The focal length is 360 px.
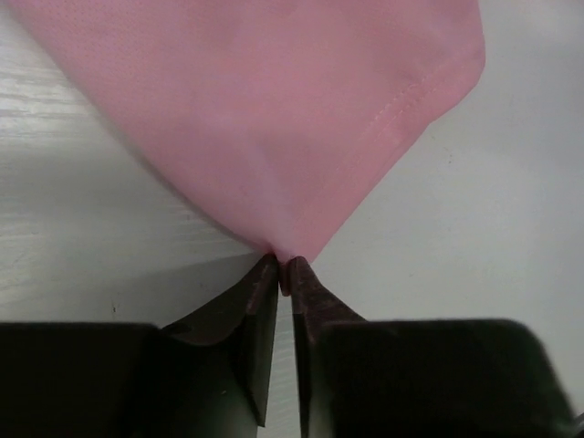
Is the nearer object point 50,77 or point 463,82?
point 50,77

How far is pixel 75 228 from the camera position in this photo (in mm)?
111

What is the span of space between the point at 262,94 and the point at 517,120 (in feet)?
0.568

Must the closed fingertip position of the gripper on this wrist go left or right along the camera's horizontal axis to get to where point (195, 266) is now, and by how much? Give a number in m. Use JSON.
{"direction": "left", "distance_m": 0.031}

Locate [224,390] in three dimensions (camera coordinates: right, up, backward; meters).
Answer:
(-0.013, -0.031, -0.066)

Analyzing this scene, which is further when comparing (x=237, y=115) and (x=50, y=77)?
(x=237, y=115)

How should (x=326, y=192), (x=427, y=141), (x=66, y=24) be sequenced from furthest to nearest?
(x=427, y=141), (x=326, y=192), (x=66, y=24)

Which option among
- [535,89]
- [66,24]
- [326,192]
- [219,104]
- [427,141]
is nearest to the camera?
[66,24]

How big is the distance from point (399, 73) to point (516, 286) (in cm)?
17.9

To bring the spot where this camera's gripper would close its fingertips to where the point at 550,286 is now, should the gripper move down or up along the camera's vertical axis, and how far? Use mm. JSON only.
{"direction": "down", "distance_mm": 33}

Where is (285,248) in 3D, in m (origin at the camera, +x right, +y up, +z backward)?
(-0.004, -0.010, -0.151)

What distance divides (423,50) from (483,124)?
0.208 feet

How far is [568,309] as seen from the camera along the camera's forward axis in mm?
297

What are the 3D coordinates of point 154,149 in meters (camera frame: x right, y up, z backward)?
(-0.047, 0.025, -0.119)

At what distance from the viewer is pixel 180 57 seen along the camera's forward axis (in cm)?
11.8

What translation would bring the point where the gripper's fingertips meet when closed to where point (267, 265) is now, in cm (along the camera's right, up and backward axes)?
(-0.4, 0.1, 1.9)

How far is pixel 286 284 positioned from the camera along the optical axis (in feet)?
0.494

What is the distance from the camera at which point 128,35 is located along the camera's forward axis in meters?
0.109

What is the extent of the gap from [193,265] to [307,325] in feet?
0.221

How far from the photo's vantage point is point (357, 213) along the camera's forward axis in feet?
0.551

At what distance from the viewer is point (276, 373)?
15.8 centimetres

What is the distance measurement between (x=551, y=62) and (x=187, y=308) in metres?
0.264

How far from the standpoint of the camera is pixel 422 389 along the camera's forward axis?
3.1cm

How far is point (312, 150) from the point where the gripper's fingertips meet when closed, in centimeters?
4.9

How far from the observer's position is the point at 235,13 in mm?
125

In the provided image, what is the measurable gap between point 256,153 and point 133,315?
0.073 metres

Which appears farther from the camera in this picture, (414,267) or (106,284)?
(414,267)
